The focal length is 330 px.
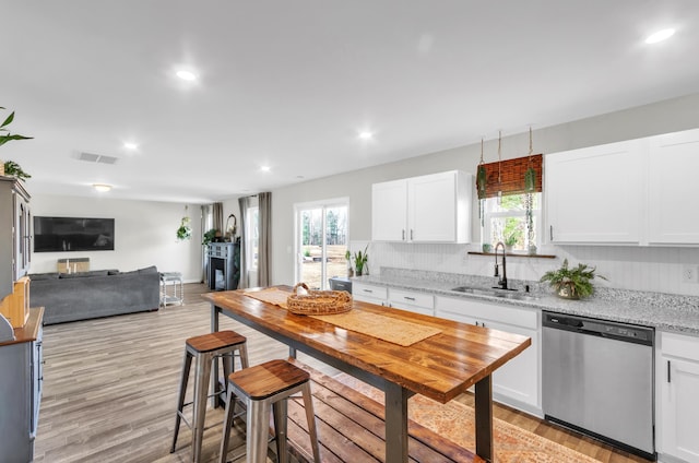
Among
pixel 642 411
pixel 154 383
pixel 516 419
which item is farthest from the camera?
pixel 154 383

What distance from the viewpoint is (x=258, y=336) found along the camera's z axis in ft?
14.8

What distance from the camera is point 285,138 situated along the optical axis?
343 cm

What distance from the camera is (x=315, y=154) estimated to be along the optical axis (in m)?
4.08

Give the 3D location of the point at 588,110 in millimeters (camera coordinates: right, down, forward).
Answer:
(1938, -980, 2672)

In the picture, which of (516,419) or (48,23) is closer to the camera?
(48,23)

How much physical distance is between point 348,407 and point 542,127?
2930 millimetres

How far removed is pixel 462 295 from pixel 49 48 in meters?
3.35

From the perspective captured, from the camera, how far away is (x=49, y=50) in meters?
1.84

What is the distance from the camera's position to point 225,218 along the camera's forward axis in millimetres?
9109

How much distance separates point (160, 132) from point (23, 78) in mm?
1115

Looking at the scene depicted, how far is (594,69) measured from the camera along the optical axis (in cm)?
203

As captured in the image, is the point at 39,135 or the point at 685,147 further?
the point at 39,135

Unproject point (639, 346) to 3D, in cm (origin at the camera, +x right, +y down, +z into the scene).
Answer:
(186, 74, 211)

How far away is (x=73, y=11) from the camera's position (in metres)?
1.52

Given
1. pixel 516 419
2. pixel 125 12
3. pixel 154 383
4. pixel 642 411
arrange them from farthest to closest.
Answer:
pixel 154 383 → pixel 516 419 → pixel 642 411 → pixel 125 12

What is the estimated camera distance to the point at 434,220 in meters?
3.60

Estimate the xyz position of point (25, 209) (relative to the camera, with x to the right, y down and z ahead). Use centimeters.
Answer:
(-230, -16, 234)

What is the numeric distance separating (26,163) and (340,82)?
16.0ft

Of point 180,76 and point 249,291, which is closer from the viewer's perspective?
point 180,76

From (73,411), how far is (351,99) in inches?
133

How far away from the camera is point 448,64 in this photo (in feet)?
6.52

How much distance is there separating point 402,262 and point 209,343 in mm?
2675
